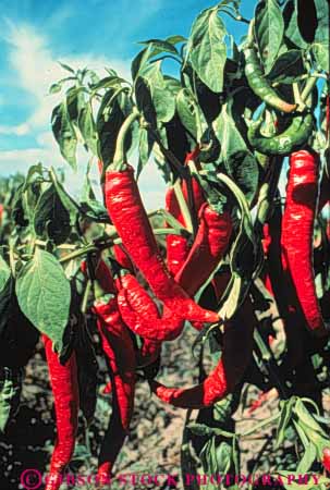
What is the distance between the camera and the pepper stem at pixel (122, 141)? Maybe 77.4 centimetres.
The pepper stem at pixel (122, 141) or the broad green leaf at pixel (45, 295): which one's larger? The broad green leaf is physically larger.
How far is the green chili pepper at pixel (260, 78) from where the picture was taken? That's 75.1 centimetres.
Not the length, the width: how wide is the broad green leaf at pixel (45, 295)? I'd estimate 4.3 centimetres.
